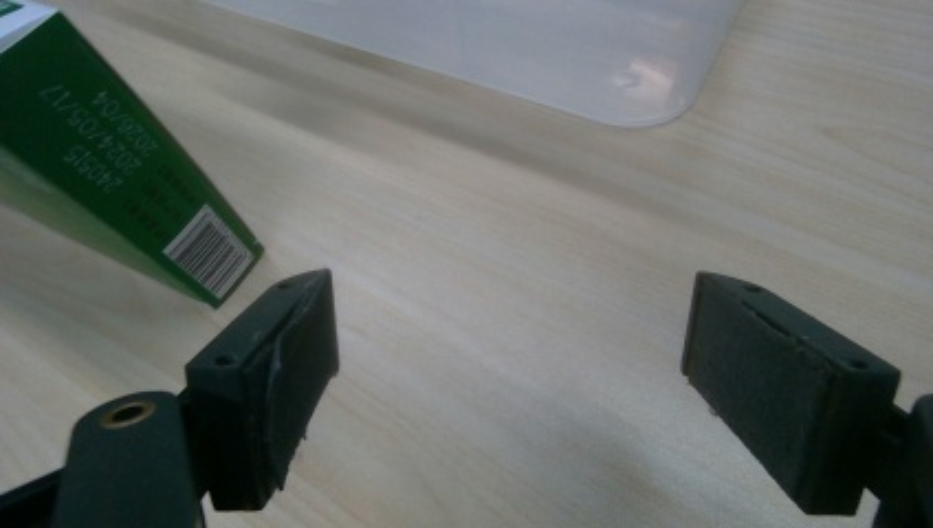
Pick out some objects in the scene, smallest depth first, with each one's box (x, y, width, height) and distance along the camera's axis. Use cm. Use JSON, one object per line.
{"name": "green box", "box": [0, 0, 262, 306], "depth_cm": 10.9}
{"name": "translucent plastic container", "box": [207, 0, 535, 128], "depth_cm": 22.4}

